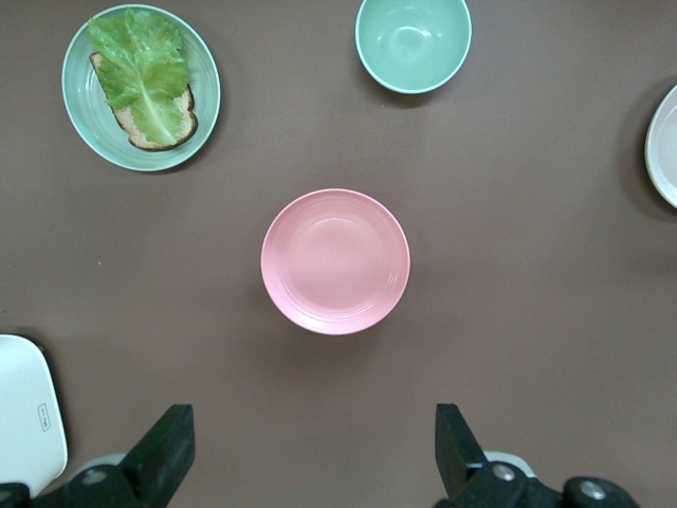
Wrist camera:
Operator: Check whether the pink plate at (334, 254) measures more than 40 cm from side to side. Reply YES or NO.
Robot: NO
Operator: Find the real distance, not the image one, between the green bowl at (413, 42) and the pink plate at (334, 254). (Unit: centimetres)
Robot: About 28.7 cm.
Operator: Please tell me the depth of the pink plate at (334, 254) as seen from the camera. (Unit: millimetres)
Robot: Close to 567 mm.
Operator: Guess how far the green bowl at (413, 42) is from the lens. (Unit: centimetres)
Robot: It's about 50.8 cm away.
